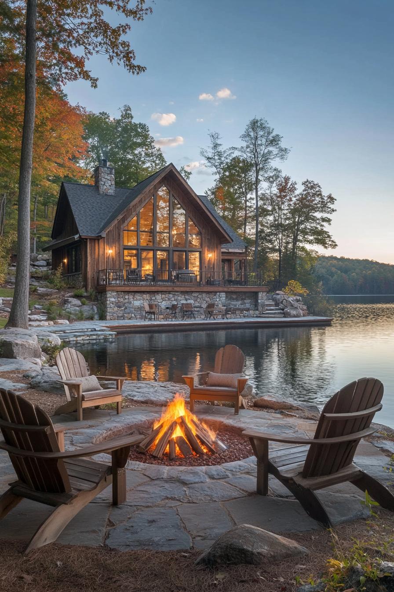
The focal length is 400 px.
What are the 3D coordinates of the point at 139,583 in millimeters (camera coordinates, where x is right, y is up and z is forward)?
(-285, -1414, 1986)

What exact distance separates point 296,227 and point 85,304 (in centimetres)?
2122

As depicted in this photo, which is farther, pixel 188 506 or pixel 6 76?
pixel 6 76

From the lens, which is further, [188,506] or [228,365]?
[228,365]

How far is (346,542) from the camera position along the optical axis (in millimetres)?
2328

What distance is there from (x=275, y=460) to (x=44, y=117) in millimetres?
16183

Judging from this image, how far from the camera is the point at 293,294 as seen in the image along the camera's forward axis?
31500mm

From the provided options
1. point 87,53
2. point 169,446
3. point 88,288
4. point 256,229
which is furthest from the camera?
point 256,229

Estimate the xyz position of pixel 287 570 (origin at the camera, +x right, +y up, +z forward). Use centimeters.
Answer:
(45, -136, 200)

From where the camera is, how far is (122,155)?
3475 centimetres

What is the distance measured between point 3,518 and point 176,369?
23.8 feet

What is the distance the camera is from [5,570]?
6.74ft

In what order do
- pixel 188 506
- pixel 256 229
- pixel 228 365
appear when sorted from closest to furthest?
pixel 188 506
pixel 228 365
pixel 256 229

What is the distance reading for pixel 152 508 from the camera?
2.83 metres

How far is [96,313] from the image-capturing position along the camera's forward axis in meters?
20.7

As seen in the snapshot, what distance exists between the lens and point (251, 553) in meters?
2.04

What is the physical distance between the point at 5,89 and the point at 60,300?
1001 cm

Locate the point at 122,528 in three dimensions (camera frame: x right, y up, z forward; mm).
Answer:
(-472, -1462, 2535)

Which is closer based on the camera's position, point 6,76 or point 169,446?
point 169,446

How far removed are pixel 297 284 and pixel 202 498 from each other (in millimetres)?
28808

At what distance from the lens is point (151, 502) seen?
2.92m

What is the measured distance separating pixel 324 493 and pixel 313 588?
158 centimetres

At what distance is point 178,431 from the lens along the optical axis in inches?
163
